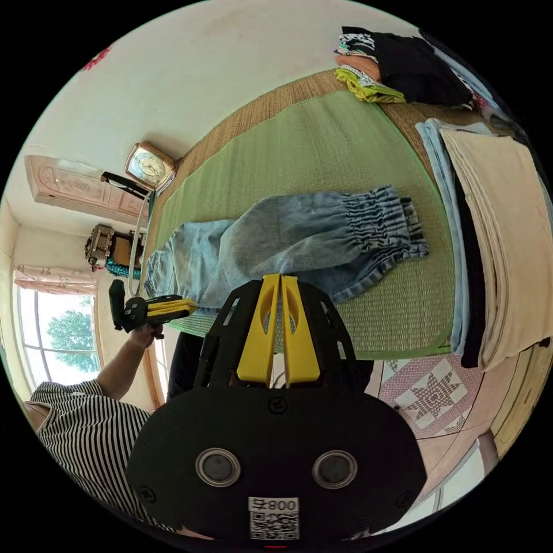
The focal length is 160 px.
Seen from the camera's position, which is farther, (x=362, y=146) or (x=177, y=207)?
(x=177, y=207)

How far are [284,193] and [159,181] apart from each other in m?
1.35

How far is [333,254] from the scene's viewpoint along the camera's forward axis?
28.5cm

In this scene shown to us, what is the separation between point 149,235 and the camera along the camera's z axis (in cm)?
110.8

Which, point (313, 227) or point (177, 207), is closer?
point (313, 227)

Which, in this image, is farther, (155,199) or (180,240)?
(155,199)

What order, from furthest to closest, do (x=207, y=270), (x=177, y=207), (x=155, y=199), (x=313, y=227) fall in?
(x=155, y=199) → (x=177, y=207) → (x=207, y=270) → (x=313, y=227)

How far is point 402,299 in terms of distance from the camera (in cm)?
22.7

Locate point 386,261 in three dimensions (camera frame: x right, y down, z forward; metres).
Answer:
(0.191, -0.036, 0.245)

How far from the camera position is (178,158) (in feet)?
2.91

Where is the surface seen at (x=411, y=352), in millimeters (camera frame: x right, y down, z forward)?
(234, 124, 208)

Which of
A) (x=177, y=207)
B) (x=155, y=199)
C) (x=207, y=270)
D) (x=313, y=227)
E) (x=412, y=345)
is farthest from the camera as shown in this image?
(x=155, y=199)

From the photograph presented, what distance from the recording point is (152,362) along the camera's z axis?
9.153ft

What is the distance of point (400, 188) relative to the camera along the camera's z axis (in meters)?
0.23

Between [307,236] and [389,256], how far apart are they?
0.538 ft

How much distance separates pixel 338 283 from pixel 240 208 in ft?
1.24

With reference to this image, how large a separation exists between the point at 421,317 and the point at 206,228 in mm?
664

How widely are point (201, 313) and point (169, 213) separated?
0.81 m

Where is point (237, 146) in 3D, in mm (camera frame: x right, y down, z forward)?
(-174, -568, 523)

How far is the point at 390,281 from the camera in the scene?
242 millimetres

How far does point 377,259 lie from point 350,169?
21.5 centimetres

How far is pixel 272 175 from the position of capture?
409mm

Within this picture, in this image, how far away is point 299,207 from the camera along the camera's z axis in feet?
1.10
